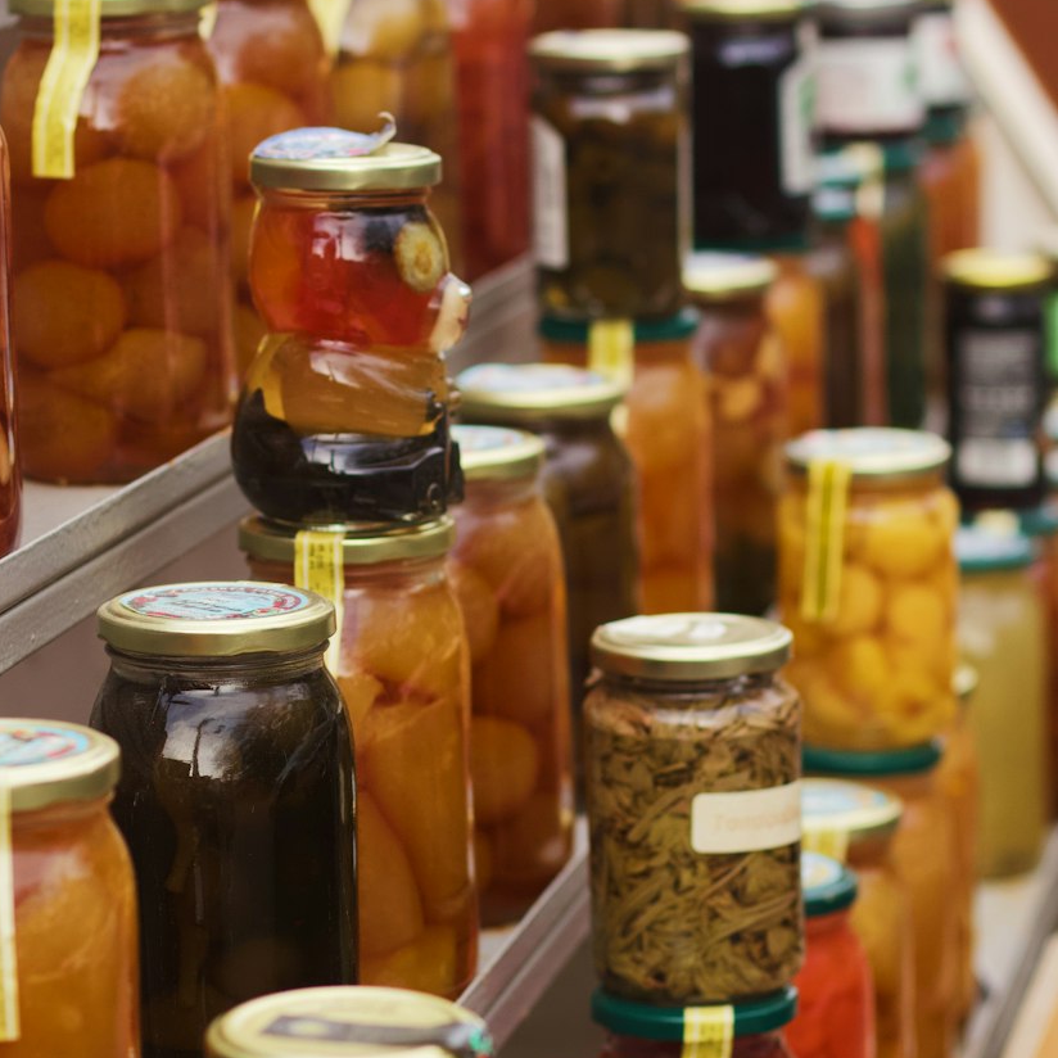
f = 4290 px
What is the Euclidean distance between the white label on jar at (x=548, y=197) and the jar of dark jam at (x=227, y=818)? Tell me briefly. Roughly 0.63 m in a straight line.
Find the depth of the jar lid at (x=348, y=1048). Tell me briefly. Roughly 1.18 m from the viewpoint.
So how long's the white label on jar at (x=548, y=197)? Tell me briefly. 0.07 m, roughly.
